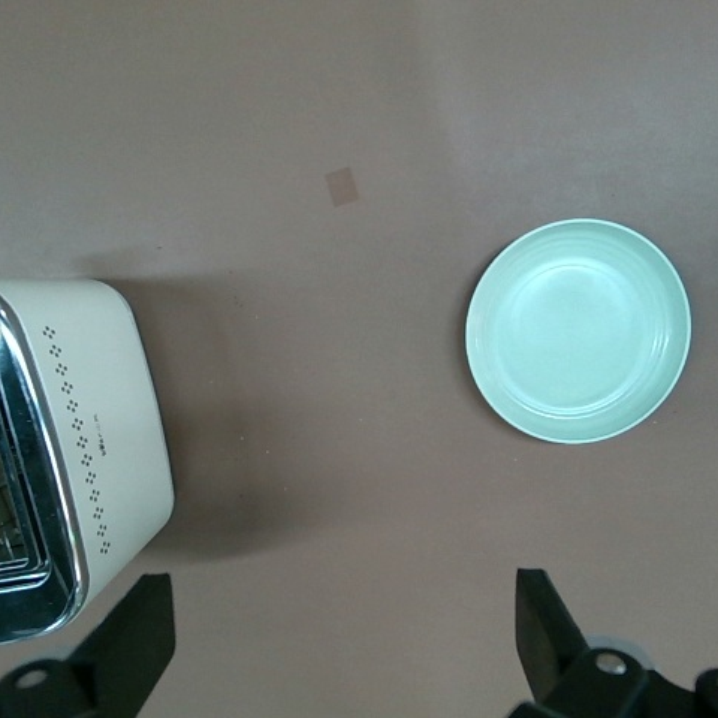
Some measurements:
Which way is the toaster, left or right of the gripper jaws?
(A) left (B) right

(A)

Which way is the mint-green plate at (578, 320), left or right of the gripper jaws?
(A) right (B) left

(A)

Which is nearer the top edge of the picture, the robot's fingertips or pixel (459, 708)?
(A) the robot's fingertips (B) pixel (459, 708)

(A)

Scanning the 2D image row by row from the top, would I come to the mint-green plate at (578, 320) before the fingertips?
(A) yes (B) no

(A)

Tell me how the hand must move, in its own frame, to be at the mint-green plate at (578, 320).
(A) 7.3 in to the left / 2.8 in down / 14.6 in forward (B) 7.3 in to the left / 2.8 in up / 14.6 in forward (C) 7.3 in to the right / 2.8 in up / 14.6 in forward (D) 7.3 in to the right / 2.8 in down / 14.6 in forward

(C)

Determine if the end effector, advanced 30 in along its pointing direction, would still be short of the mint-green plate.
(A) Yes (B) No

(B)

